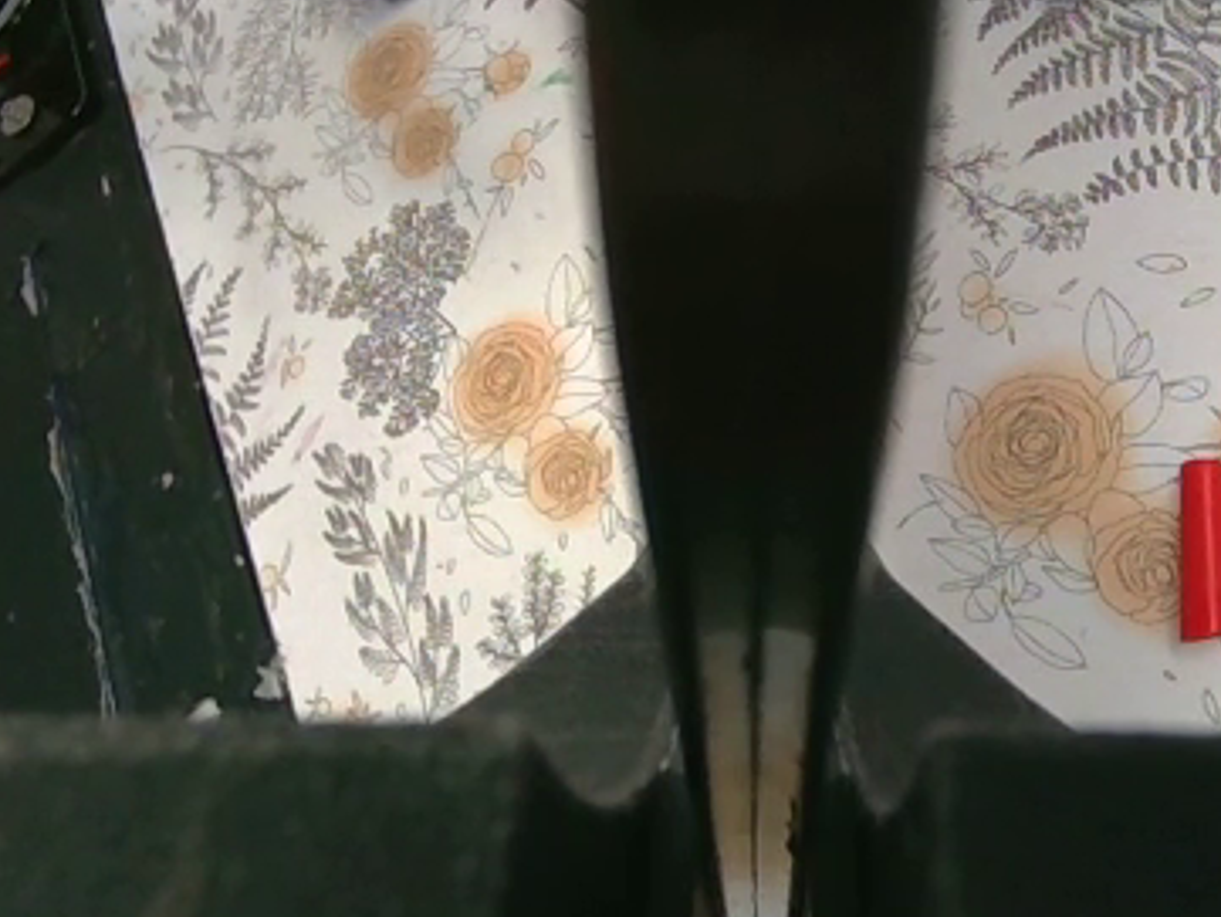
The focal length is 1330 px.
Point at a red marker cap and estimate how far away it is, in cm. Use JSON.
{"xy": [1219, 590], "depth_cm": 29.8}
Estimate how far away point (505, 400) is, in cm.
41.4
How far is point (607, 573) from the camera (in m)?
0.378
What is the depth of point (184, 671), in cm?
43.3
